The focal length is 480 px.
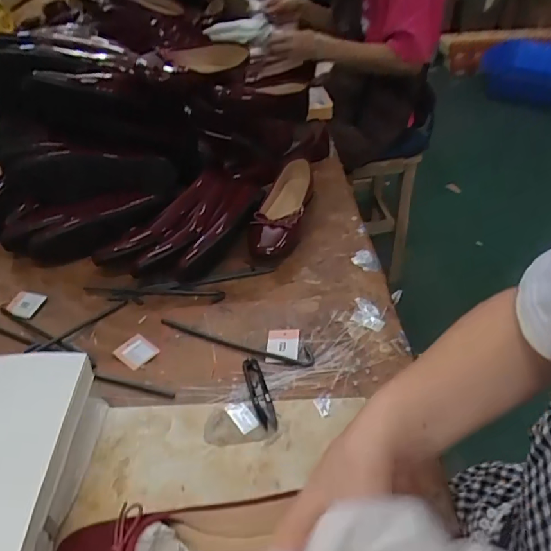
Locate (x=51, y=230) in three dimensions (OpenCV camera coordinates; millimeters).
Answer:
(-329, -66, 706)

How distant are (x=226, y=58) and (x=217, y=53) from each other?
20 mm

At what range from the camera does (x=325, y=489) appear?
0.839 ft

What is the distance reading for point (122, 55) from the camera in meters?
0.698

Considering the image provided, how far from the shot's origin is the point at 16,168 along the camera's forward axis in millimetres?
718

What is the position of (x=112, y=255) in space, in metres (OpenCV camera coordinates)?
(-0.235, -0.029, 0.690)

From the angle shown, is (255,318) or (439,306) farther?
(439,306)

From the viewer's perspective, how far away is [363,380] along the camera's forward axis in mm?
539

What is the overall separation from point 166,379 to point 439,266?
1787 millimetres

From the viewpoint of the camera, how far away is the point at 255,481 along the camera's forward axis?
0.452 m

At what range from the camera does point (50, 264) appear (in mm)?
735

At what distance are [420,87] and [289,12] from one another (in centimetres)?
43.3

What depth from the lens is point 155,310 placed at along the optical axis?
660mm

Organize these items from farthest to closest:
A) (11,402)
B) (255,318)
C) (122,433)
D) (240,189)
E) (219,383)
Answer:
(240,189), (255,318), (219,383), (122,433), (11,402)

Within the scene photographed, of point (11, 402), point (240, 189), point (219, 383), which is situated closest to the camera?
point (11, 402)

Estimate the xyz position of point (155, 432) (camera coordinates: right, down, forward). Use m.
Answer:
(-0.124, 0.162, 0.495)

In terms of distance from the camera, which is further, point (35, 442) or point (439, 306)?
point (439, 306)

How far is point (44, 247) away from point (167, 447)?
1.299ft

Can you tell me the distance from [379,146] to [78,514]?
1149 mm

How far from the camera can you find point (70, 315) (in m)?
0.657

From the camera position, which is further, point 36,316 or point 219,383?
point 36,316

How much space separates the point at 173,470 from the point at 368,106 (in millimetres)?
988

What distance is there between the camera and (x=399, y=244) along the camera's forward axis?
1.941 meters
